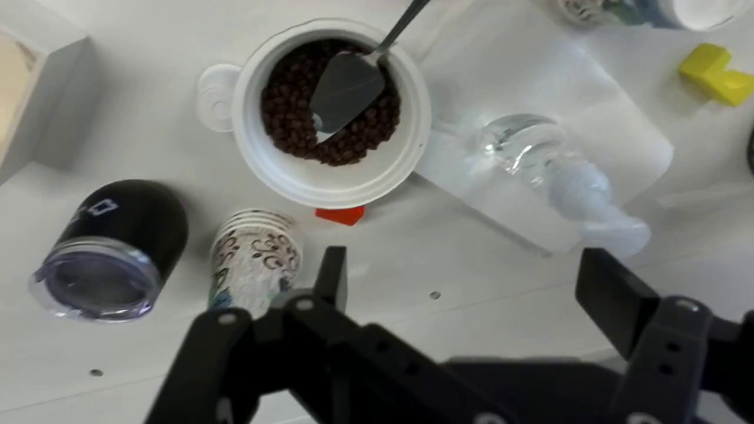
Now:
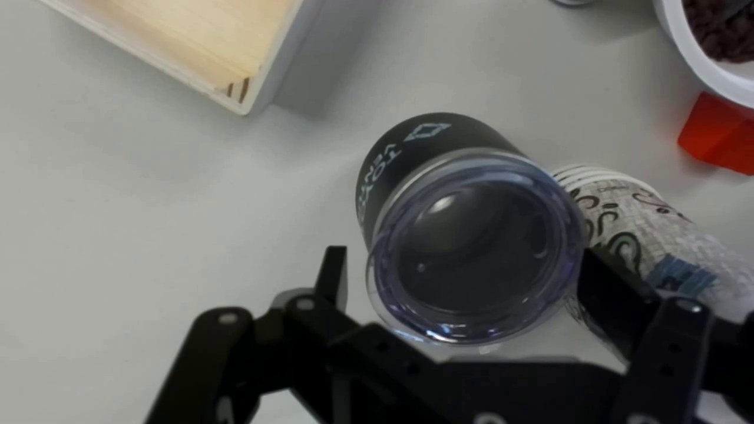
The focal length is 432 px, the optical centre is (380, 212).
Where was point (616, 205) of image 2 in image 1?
[238, 248]
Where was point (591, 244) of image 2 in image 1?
[217, 270]
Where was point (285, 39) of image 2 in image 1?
[1, 158]
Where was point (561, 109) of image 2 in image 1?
[234, 177]
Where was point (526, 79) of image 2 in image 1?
[207, 159]
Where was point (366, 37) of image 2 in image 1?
[91, 127]
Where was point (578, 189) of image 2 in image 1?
[234, 231]
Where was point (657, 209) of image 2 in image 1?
[254, 254]
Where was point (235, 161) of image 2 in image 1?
[8, 192]
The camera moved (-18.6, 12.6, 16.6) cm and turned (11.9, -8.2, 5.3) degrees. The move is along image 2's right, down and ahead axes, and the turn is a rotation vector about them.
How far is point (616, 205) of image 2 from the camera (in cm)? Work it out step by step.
In image 1: (238, 248)
Lens distortion: small
Without the rotation = (238, 248) rotated by (-11.9, 8.2, -5.3) degrees = (308, 349)
Parallax in x = 308 - 616 = -308 px
Pixels from centre = 308 - 380 = -72 px
Depth = (focal length · move right - pixels from centre · move ahead) / parallax = (432 · (-18.6) - (-72) · 16.6) / (-308) = (-8035.2 - (-1195.2)) / (-308) = -6840 / (-308) = 22.2 cm
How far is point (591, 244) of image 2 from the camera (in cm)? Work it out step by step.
In image 1: (217, 270)
Lens distortion: small
Without the rotation = (217, 270) rotated by (-11.9, 8.2, -5.3) degrees = (288, 373)
Parallax in x = 288 - 591 = -303 px
Pixels from centre = 288 - 380 = -92 px
Depth = (focal length · move right - pixels from centre · move ahead) / parallax = (432 · (-18.6) - (-92) · 16.6) / (-303) = (-8035.2 - (-1527.2)) / (-303) = -6508 / (-303) = 21.5 cm
